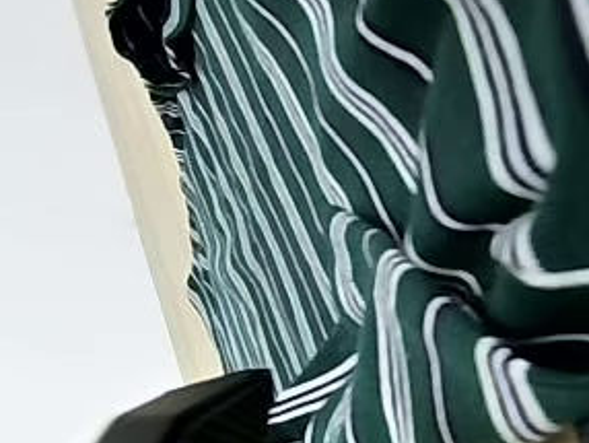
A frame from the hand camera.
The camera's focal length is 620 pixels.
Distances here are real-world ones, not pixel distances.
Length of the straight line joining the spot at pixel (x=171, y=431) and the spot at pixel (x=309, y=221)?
About 10.7 cm apart.

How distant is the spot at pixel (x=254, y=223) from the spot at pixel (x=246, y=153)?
Looks like 2.5 cm.

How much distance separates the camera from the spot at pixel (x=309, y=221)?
It's about 17.3 cm away.

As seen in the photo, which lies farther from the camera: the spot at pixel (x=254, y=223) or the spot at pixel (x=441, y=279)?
The spot at pixel (x=254, y=223) is further.

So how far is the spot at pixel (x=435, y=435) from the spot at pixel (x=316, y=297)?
Around 8.2 cm.

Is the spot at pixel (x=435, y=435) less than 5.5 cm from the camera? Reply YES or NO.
NO.

